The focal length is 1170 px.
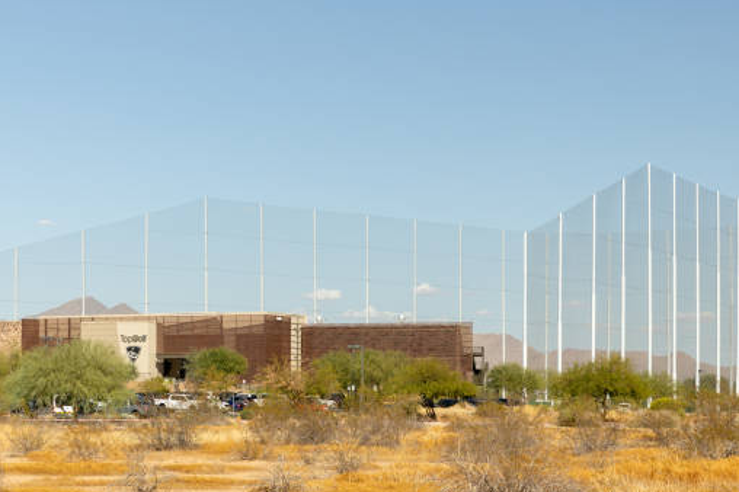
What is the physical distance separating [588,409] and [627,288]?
17.1 metres

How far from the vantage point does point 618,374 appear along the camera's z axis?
67846 millimetres

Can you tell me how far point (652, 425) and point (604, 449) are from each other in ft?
19.0

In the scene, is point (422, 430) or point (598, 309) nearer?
point (422, 430)

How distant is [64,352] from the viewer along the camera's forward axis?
67.6 meters

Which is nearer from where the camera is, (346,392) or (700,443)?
(700,443)

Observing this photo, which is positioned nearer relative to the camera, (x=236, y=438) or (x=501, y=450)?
(x=501, y=450)

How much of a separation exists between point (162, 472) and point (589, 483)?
41.5 feet

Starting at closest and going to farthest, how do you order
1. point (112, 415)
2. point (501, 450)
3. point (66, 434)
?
1. point (501, 450)
2. point (66, 434)
3. point (112, 415)

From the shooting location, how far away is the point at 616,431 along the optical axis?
1691 inches

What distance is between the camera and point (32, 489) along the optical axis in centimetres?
2791

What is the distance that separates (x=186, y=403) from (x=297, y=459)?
40257mm

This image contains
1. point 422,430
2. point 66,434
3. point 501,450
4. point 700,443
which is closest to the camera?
point 501,450

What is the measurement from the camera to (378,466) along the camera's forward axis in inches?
1370

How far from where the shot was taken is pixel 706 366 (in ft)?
249

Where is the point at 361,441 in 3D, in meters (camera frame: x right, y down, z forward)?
(-0.30, 7.27, 43.60)

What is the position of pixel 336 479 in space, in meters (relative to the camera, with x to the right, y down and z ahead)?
(-0.84, 6.01, 30.19)

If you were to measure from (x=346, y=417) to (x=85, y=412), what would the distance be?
86.6ft

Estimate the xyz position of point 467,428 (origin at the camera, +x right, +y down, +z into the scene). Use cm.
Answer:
(339, 630, 4055)

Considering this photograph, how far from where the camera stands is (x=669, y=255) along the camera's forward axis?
72124 millimetres

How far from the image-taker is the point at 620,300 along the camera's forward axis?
70.5 meters

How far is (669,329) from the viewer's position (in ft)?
238

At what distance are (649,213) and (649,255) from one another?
2.65m
